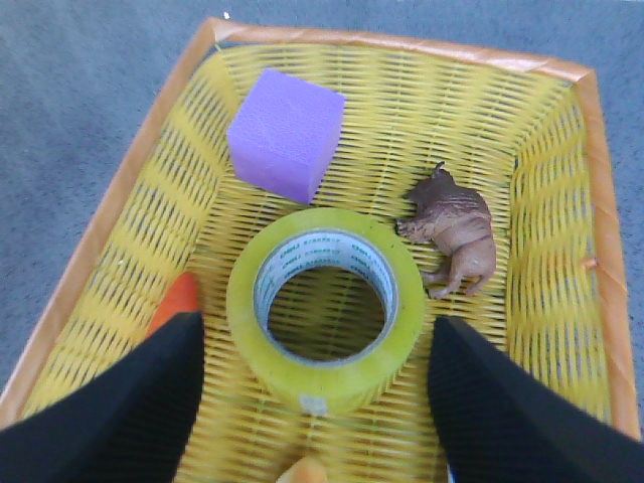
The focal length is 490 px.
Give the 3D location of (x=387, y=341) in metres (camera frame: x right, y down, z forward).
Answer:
(0.037, 0.060, 0.264)

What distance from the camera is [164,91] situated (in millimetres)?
338

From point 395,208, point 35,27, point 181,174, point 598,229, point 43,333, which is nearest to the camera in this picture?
point 43,333

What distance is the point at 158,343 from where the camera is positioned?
9.9 centimetres

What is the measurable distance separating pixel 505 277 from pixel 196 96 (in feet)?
0.81

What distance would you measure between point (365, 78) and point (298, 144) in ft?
0.31

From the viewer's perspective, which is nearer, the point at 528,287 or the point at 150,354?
the point at 150,354

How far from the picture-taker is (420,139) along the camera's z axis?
38.6cm

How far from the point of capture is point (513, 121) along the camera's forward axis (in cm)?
37.2

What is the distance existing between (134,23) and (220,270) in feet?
0.89

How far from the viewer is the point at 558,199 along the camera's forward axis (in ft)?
1.05

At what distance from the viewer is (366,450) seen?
11.29 inches

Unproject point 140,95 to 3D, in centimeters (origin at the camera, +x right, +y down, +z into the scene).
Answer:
(-15.2, -11.5, 42.4)

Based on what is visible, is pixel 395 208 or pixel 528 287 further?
pixel 395 208

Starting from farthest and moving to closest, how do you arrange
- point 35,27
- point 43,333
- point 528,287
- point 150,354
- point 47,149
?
point 35,27 → point 47,149 → point 528,287 → point 43,333 → point 150,354

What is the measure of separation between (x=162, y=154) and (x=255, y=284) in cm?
11.0

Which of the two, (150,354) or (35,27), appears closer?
(150,354)

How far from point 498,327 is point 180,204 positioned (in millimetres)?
222

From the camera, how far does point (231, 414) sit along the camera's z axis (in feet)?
0.97

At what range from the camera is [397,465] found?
0.28 m

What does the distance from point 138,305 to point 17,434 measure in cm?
23.8

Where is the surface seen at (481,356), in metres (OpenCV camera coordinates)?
(0.028, 0.022, 0.087)

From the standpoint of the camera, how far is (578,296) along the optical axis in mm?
280
